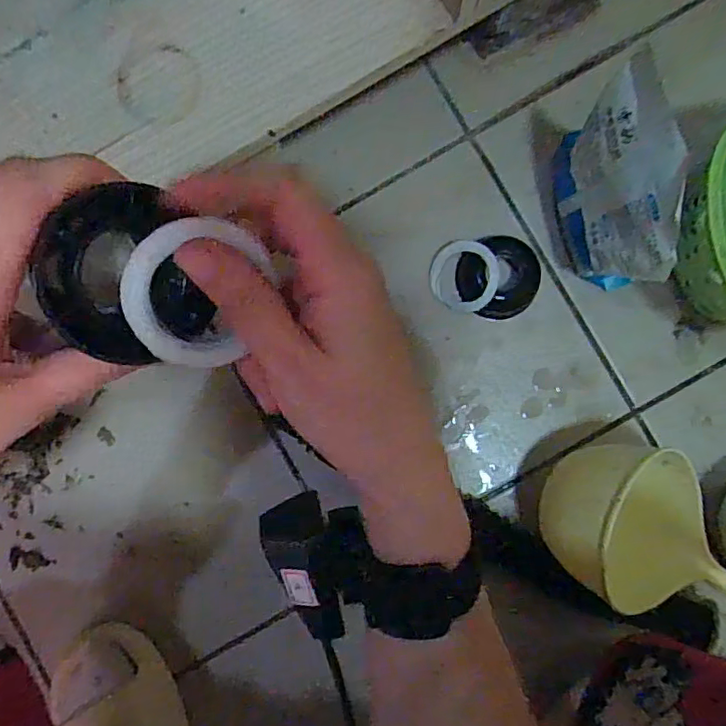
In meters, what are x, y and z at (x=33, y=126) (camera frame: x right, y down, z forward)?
(-0.245, -0.176, 0.433)

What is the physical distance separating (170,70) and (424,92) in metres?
0.23

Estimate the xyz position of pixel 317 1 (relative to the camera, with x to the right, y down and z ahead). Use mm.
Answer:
(-34, -271, 435)

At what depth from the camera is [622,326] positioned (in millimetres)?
560

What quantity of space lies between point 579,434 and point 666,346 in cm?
11.9

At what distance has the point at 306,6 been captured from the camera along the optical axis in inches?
17.14

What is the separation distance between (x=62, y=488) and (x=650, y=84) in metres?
0.58

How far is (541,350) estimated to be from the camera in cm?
54.2

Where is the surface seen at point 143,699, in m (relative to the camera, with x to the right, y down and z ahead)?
(-0.193, 0.296, 0.511)

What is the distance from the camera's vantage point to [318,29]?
435 millimetres

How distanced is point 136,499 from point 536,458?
0.38 metres

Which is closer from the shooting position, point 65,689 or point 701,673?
point 701,673

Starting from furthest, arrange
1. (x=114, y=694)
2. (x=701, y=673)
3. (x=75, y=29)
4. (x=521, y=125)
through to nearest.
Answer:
(x=521, y=125) → (x=114, y=694) → (x=75, y=29) → (x=701, y=673)

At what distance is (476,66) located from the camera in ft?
1.79

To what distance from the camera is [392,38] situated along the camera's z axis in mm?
429

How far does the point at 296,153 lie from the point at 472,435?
309mm

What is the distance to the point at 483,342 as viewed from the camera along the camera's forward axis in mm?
542

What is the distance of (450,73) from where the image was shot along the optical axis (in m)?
0.55

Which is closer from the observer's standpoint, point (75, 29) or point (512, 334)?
point (75, 29)

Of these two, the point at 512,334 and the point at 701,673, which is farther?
the point at 512,334

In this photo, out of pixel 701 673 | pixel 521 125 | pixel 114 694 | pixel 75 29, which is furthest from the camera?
pixel 521 125

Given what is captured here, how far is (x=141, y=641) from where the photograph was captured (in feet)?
1.72

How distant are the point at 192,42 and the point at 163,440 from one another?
34.1cm
